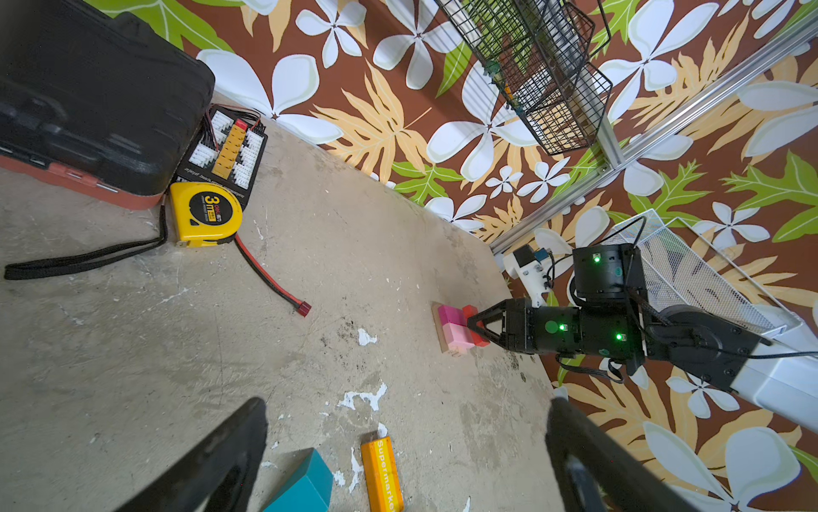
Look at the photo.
Input: Suppose the teal block at <305, 495> gets packed so it sits right over the magenta block at <453, 315>. In the photo, does the teal block at <305, 495> move right or left?
Output: right
Input: If the teal block at <305, 495> and the magenta block at <453, 315> were accidentally swapped, on which side of the magenta block at <453, 315> would the teal block at <305, 495> then be, left or right?
Output: right
Input: Were the photo printed and hung upside down on a wall, which of the magenta block at <453, 315> or the teal block at <305, 495> would be seen nearer the floor?
Output: the magenta block
Input: Is the sign of range_to(the magenta block at <453, 315>) minus range_to(the orange block at <376, 452>) negative or positive?
Output: positive
